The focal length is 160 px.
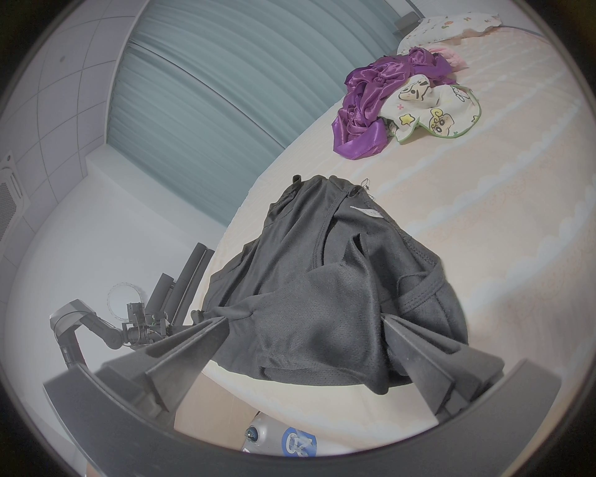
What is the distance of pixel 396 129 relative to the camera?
20.0 cm

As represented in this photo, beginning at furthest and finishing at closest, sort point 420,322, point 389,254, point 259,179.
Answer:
point 259,179 > point 389,254 > point 420,322

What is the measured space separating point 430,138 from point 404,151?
4.1 cm

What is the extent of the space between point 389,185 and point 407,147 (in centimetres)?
7.7

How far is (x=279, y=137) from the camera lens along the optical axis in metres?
1.437

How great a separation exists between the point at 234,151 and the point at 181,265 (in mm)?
1658

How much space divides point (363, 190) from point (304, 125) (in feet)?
4.910

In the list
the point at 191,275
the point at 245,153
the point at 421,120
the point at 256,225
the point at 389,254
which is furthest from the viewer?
the point at 191,275

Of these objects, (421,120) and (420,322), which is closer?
(420,322)

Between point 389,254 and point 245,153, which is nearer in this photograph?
point 389,254

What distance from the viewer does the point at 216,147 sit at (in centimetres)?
156.2

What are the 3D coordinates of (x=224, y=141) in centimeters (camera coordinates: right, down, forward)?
(-80.2, -106.1, 150.1)

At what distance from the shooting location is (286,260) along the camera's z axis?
0.779 ft

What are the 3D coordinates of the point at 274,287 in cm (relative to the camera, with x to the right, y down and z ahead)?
(-3.3, 6.9, 22.2)

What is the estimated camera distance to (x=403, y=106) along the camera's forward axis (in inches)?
5.95

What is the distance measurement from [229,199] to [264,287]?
7.139 ft

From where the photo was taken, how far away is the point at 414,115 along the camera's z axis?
0.482 feet

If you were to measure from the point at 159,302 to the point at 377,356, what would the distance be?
2.349 metres

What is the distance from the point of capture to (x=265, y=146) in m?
1.520

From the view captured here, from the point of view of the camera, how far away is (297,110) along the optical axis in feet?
4.025

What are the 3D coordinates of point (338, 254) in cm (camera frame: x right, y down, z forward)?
(4.6, 1.8, 17.7)

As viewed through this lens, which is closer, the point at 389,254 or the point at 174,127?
the point at 389,254

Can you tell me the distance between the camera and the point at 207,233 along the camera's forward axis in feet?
7.537
